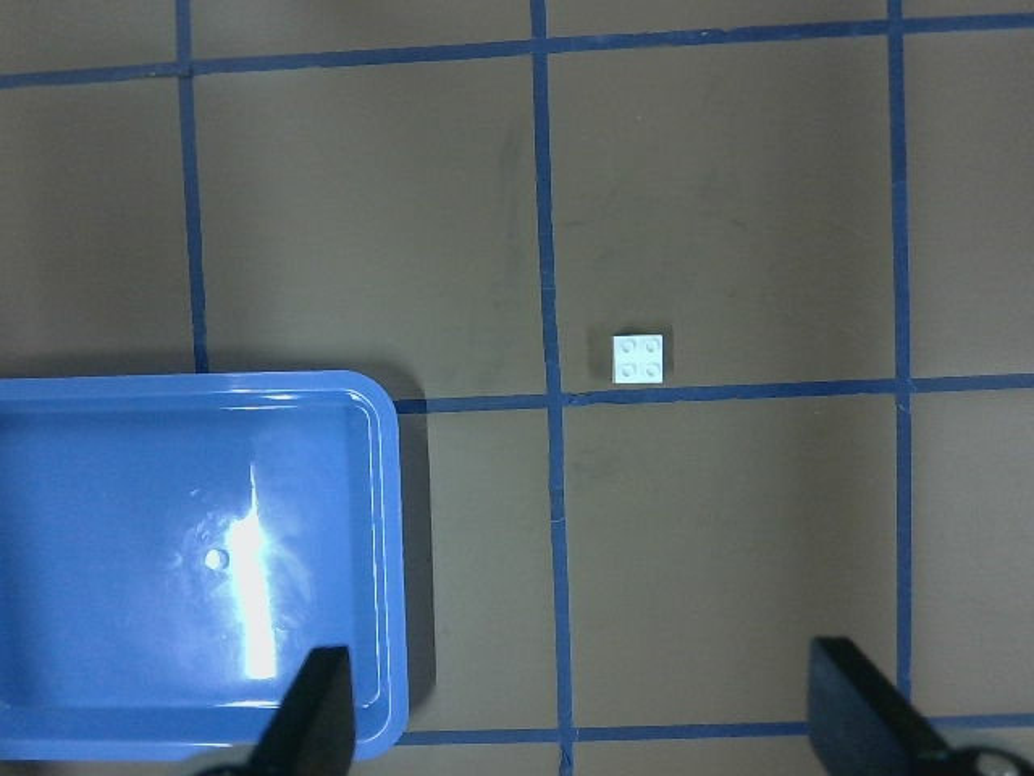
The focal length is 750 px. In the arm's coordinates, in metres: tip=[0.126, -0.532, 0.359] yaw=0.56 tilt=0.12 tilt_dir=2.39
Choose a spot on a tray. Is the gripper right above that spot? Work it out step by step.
Tray: pixel (202, 524)
Where the gripper would land: (556, 472)
Gap right in the picture ≈ -0.251 m
Gap up in the picture ≈ -0.031 m
Picture right, in the arm's axes = (cos(yaw), sin(yaw)) = (cos(0.56), sin(0.56)) = (0.847, 0.531)
Picture up, in the arm's axes = (-sin(yaw), cos(yaw)) = (-0.531, 0.847)
Move = gap right · picture right + gap up · picture up = -0.251 · (0.847, 0.531) + (-0.031) · (-0.531, 0.847) = (-0.196, -0.160) m
Goal = tip + move = (0.126, -0.532) + (-0.196, -0.160) = (-0.070, -0.692) m
Distance to move = √((-0.196)² + (-0.160)²) = 0.253 m
Lined up (within 0.02 m)? 0.253 ≥ 0.02, so no
